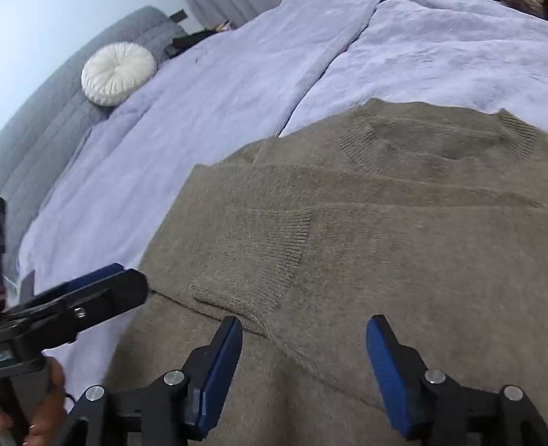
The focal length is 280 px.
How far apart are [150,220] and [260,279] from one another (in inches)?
8.33

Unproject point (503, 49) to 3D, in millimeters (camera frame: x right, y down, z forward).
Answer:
(236, -200, 185)

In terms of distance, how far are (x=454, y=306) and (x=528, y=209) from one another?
3.16 inches

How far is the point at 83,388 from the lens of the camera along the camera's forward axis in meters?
0.227

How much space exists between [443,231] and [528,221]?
5.7 centimetres

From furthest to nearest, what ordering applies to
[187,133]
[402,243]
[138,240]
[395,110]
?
[187,133] > [138,240] > [395,110] > [402,243]

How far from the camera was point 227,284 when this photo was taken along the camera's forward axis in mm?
201

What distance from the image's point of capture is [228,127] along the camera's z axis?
1.203ft

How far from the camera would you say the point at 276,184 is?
0.231m

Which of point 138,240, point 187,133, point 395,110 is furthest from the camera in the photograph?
point 187,133

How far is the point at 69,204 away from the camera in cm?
59.9

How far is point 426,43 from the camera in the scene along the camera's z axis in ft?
0.915

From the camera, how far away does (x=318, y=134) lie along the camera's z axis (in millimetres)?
242

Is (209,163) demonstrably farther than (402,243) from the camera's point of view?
Yes

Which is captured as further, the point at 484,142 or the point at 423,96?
the point at 423,96

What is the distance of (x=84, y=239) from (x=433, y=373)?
0.522 m

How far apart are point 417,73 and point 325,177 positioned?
16.3cm

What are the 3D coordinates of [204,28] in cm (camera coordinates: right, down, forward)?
(-57.9, -152.9, 178.9)

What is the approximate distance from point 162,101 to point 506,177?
0.768 metres

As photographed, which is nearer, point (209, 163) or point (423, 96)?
point (423, 96)

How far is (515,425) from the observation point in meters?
0.036

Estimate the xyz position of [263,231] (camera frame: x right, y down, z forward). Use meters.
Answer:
(-0.008, 0.006, 0.213)

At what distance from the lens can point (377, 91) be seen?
0.254m
